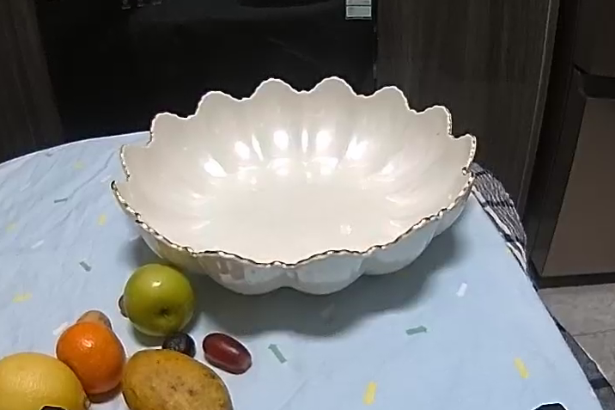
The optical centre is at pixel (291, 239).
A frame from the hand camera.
1. From the gripper camera's point of view, where exactly is the lemon? Please answer with x, y, z in metres using the axes x forward, y left, z up.
(0.258, 0.150, -0.078)
2. in camera coordinates (x forward, y left, z up), what is the position of the green apple? use metres.
(0.329, 0.091, -0.029)
3. Tell me the x, y and z of the mango as seen from the camera, in metres, with x forward, y left, z up.
(0.268, 0.066, -0.079)
